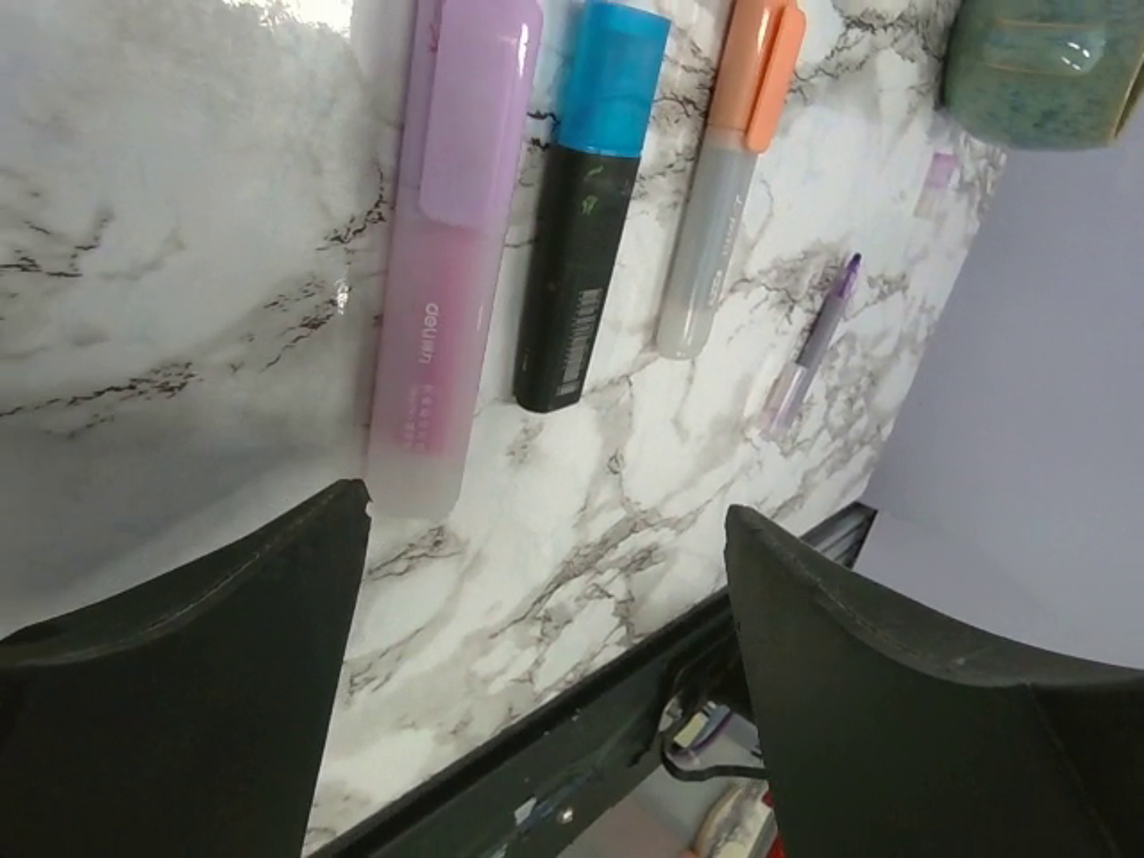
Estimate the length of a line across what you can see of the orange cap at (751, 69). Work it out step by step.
Physical size ≈ 2.2 cm
Edge pixels: (721, 61), (789, 79)
Apparent size = sqrt((789 - 721)^2 + (79 - 61)^2) = 70 px
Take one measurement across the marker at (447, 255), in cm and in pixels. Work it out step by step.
Physical size ≈ 2.4 cm
Edge pixels: (393, 248), (499, 262)
Apparent size = sqrt((499 - 393)^2 + (262 - 248)^2) = 107 px
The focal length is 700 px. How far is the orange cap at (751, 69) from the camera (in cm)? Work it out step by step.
Distance = focal length * physical size / apparent size = 700 * 2.2 / 70 = 22.0 cm
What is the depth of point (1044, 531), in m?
0.65
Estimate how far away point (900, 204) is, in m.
0.41
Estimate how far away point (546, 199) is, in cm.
17.8
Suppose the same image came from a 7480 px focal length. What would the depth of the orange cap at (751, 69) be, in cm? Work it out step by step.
Distance = focal length * physical size / apparent size = 7480 * 2.2 / 70 = 235.1 cm
